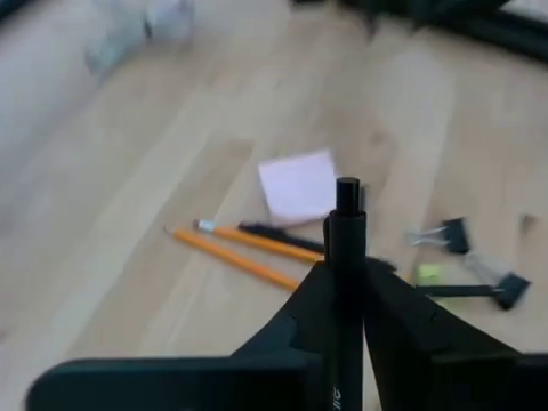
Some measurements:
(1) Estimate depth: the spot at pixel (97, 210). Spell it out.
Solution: Thirty-six centimetres.
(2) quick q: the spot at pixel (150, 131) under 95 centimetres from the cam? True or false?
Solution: True.
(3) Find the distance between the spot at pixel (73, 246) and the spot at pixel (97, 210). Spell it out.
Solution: Four centimetres.
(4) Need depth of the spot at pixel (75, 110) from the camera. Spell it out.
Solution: Forty-one centimetres.
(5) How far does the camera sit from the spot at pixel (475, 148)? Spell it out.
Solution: Thirty-nine centimetres.
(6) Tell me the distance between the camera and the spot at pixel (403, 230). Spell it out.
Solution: Thirty-four centimetres.
